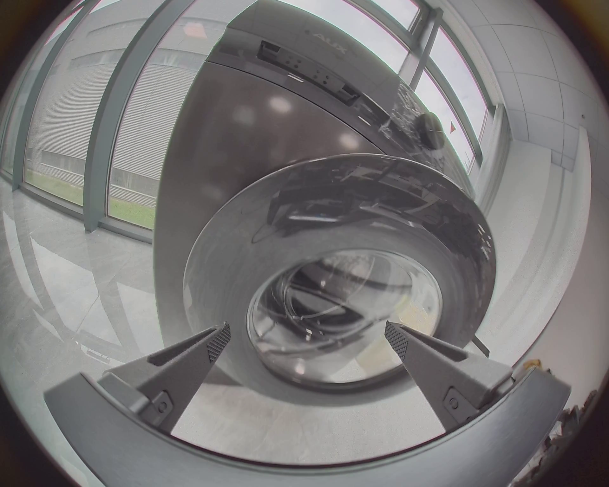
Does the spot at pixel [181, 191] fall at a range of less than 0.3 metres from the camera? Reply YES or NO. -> YES.
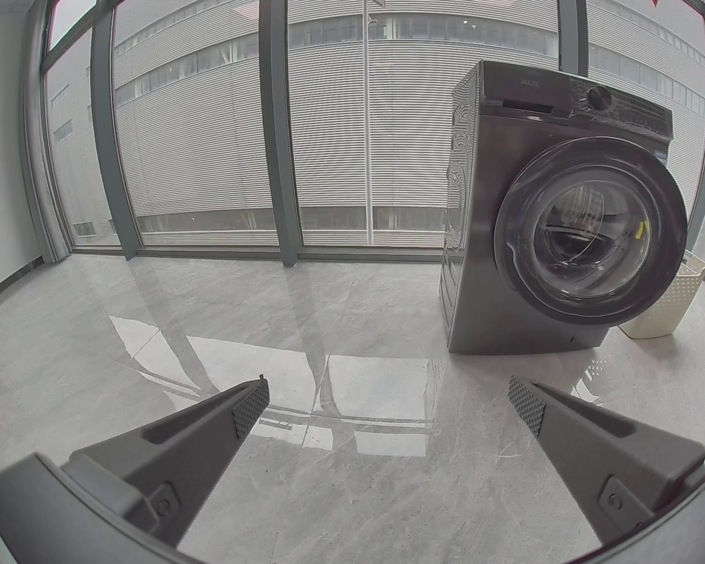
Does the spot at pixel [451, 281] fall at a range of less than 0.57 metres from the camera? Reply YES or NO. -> NO.
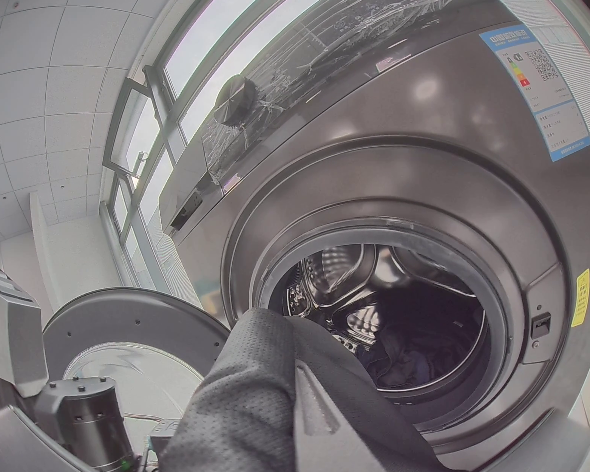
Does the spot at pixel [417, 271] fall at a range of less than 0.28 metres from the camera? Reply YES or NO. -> NO.
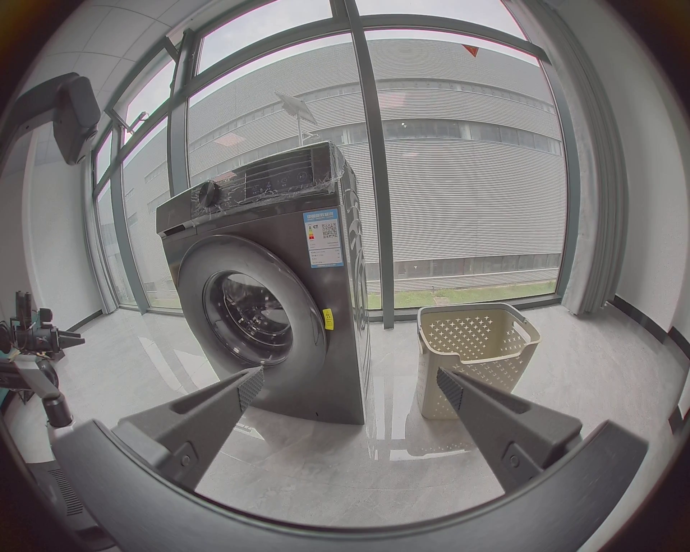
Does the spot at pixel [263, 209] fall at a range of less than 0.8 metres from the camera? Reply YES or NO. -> YES.
